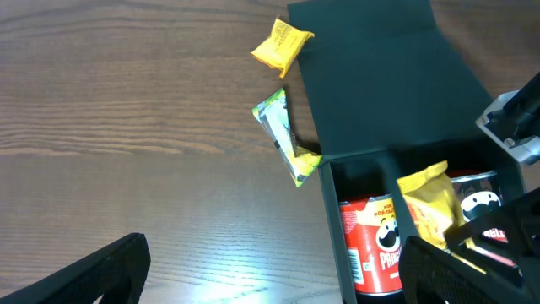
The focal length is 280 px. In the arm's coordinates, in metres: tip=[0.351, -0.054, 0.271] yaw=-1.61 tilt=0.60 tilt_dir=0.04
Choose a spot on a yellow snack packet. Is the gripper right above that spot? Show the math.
Yellow snack packet: at (276, 51)
Going straight down, the gripper lands at: (283, 205)
Offset right in the picture ≈ -0.009 m
Offset up in the picture ≈ 0.206 m
Picture right, in the arm's axes = (cos(yaw), sin(yaw)) = (cos(-1.61), sin(-1.61)) = (-0.039, -0.999)
Picture up, in the arm's axes = (-sin(yaw), cos(yaw)) = (0.999, -0.039)
Move = offset right * picture right + offset up * picture up = -0.009 * (-0.039, -0.999) + 0.206 * (0.999, -0.039) = (0.206, 0.001) m
Goal = tip + move = (0.351, -0.054) + (0.206, 0.001) = (0.557, -0.053) m
Distance to move = sqrt(0.206^2 + 0.001^2) = 0.206 m
Lined up (within 0.02 m)? 0.206 >= 0.02, so no
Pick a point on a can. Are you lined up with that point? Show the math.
Can: at (368, 214)
Going straight down, the gripper lands at: (283, 205)
Offset right in the picture ≈ 0.092 m
Offset up in the picture ≈ -0.004 m
Picture right, in the arm's axes = (cos(yaw), sin(yaw)) = (cos(-1.61), sin(-1.61)) = (-0.039, -0.999)
Picture up, in the arm's axes = (-sin(yaw), cos(yaw)) = (0.999, -0.039)
Move = offset right * picture right + offset up * picture up = 0.092 * (-0.039, -0.999) + (-0.004) * (0.999, -0.039) = (-0.008, -0.092) m
Goal = tip + move = (0.351, -0.054) + (-0.008, -0.092) = (0.343, -0.146) m
Distance to move = sqrt((-0.008)^2 + (-0.092)^2) = 0.092 m
Lined up (within 0.02 m)? 0.092 >= 0.02, so no
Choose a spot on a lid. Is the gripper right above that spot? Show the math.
Lid: at (398, 95)
Going straight down, the gripper lands at: (283, 205)
Offset right in the picture ≈ 0.137 m
Offset up in the picture ≈ 0.131 m
Picture right, in the arm's axes = (cos(yaw), sin(yaw)) = (cos(-1.61), sin(-1.61)) = (-0.039, -0.999)
Picture up, in the arm's axes = (-sin(yaw), cos(yaw)) = (0.999, -0.039)
Move = offset right * picture right + offset up * picture up = 0.137 * (-0.039, -0.999) + 0.131 * (0.999, -0.039) = (0.126, -0.142) m
Goal = tip + move = (0.351, -0.054) + (0.126, -0.142) = (0.477, -0.196) m
Distance to move = sqrt(0.126^2 + (-0.142)^2) = 0.190 m
Lined up (within 0.02 m)? 0.190 >= 0.02, so no
